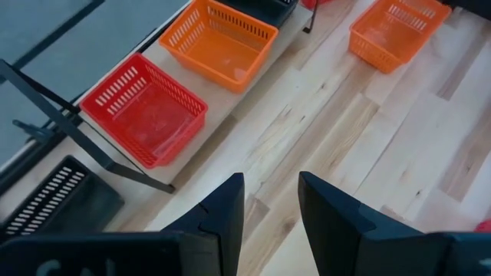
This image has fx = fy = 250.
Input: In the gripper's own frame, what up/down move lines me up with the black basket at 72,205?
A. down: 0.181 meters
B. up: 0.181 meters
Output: A.
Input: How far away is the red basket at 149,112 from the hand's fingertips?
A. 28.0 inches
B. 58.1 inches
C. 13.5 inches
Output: C.
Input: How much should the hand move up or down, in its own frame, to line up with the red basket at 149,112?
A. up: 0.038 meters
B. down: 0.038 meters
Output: B.
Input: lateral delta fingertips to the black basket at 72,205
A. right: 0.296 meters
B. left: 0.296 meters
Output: B.
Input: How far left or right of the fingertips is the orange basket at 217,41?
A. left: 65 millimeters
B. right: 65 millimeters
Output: A.
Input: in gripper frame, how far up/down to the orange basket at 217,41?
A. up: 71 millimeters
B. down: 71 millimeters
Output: A.
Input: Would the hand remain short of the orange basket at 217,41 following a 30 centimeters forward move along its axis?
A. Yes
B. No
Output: A.
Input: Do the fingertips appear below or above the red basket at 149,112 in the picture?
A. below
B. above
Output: A.
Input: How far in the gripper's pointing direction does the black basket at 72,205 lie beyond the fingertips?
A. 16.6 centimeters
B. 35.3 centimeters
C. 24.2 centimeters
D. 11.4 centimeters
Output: C.
